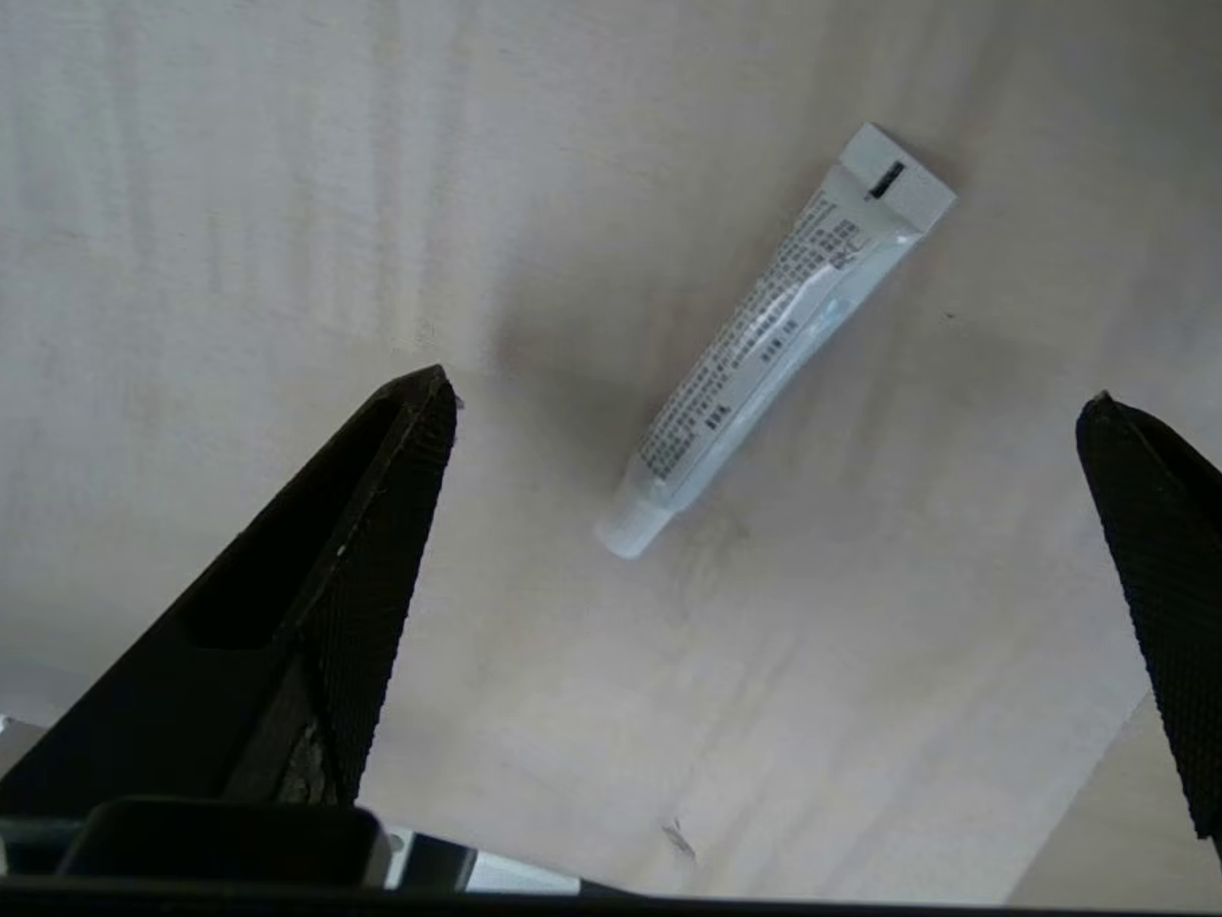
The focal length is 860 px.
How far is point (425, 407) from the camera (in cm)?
11.4
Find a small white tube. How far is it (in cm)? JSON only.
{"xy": [880, 203], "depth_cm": 12.1}
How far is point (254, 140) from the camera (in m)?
0.13
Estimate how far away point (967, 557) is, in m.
0.15
